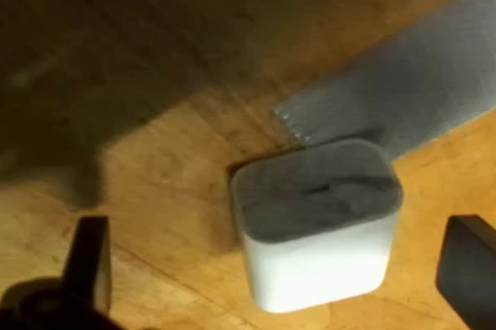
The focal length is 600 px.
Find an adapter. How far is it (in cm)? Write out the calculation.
Pixel: (319, 235)
Edge pixels: (243, 243), (402, 203)
Span in the image = sqrt((402 - 243)^2 + (243 - 203)^2) = 164 px
True span: about 4.0 cm
Distance = focal length * true span / span in the image = 600 * 4.0 / 164 = 14.6 cm
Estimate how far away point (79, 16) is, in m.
0.118
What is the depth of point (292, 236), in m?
0.149
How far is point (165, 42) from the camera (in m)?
0.127
